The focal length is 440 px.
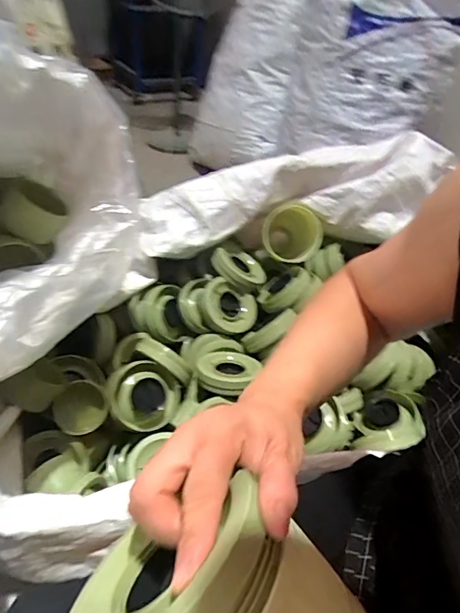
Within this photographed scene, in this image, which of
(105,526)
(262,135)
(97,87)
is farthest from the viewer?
(262,135)

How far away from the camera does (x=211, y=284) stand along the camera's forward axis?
1.02 meters

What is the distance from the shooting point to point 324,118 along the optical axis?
1762 mm

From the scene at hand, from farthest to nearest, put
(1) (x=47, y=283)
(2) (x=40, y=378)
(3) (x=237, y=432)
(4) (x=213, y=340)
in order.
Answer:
(4) (x=213, y=340), (2) (x=40, y=378), (1) (x=47, y=283), (3) (x=237, y=432)

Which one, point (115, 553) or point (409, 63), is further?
point (409, 63)

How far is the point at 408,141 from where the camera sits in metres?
1.09

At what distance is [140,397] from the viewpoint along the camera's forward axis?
2.870ft

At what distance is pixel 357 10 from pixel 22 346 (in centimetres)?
160.1

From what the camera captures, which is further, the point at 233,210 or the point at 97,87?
the point at 233,210

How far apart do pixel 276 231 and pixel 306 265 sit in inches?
7.91

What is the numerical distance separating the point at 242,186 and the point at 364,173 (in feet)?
1.01

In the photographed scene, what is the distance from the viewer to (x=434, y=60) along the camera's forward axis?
5.056 ft

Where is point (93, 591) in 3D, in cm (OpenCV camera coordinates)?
(-8.1, 16.9, 26.0)

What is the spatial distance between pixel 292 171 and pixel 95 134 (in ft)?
1.60

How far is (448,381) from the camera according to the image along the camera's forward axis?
0.912ft

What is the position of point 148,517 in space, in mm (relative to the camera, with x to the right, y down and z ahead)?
(-44, 113, 234)

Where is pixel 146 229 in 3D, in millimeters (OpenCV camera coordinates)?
(-194, -179, 1023)

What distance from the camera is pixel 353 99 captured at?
1.62 metres

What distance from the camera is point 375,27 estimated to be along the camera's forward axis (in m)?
1.52

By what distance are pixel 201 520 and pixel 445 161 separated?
1155 mm

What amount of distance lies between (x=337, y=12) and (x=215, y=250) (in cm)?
106.3

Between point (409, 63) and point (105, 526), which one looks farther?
point (409, 63)

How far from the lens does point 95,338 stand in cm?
104.2
